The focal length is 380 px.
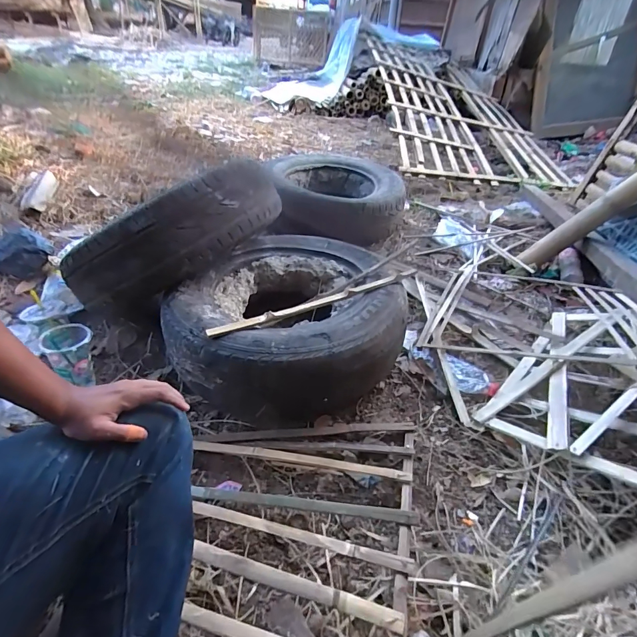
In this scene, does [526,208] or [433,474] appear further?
[526,208]

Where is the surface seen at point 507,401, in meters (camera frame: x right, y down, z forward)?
(0.422, 0.184, 0.870)

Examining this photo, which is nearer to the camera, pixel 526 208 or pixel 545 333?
pixel 545 333

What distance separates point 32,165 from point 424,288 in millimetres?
1815

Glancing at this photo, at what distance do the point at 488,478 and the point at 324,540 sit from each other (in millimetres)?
354

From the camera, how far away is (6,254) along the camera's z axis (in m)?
1.236

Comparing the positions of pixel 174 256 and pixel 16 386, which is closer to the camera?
pixel 16 386

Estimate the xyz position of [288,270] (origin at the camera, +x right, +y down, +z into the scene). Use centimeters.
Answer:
(-8.3, -13.7, 106.6)

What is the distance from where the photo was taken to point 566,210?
1996 millimetres

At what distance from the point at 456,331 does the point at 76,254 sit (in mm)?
998

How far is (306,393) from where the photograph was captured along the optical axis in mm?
774

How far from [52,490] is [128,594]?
0.499 ft

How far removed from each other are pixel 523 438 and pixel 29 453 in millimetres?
824

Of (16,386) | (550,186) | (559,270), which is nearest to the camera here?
(16,386)

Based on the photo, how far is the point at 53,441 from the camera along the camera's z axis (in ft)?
1.507

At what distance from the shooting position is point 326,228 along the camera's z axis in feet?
5.131

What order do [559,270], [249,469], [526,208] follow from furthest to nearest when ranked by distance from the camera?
[526,208], [559,270], [249,469]

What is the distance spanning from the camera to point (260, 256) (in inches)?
43.38

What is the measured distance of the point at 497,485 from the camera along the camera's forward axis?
29.53 inches

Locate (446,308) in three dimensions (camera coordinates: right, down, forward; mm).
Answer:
(378, -31, 1141)

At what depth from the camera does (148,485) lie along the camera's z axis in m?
0.469

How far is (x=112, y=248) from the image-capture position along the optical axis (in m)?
0.857

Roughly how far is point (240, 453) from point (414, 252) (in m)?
1.064
